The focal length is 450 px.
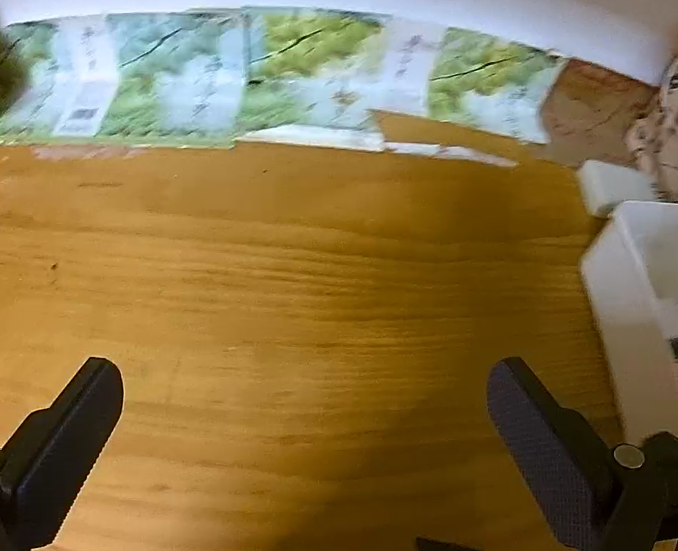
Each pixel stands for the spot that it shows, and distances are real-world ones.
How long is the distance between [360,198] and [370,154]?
5.9 cm

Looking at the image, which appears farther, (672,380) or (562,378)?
(562,378)

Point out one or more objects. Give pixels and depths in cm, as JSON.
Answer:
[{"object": "bin", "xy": [629, 287], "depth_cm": 33.0}]

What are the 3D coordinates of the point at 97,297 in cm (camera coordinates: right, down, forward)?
(-19.8, 2.2, 33.4)

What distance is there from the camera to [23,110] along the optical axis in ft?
1.37

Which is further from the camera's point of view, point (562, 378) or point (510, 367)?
point (562, 378)

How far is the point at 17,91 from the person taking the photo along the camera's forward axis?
428 millimetres

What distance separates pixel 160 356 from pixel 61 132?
287 millimetres

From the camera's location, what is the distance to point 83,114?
1.387 feet

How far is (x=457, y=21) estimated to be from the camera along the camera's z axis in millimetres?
406

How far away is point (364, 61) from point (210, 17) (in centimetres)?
17.5

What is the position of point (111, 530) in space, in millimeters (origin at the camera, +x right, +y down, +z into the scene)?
(-155, 186, 253)

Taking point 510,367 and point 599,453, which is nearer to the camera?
point 599,453

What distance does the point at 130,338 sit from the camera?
323mm

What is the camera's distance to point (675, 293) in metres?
0.42

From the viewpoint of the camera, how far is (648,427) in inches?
11.76

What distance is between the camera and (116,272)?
1.136 feet

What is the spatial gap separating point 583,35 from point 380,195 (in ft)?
1.02
